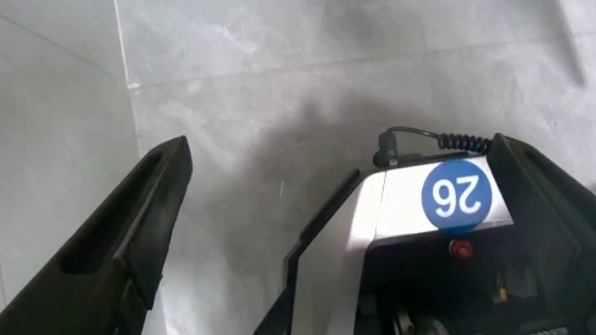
The picture puts the spot at pixel (x=274, y=160) at a depth of seventy-six centimetres.
Of the spot at pixel (x=483, y=190) and the spot at pixel (x=588, y=150), the camera is closer to the spot at pixel (x=483, y=190).
The direct distance between the spot at pixel (x=274, y=160) and the spot at pixel (x=483, y=190) works out to thirty-eight centimetres.
The distance from the camera to the spot at pixel (x=487, y=291) is fifty-two centimetres.
The spot at pixel (x=588, y=150) lies at a distance from the spot at pixel (x=433, y=66) of about thirty-six centimetres.
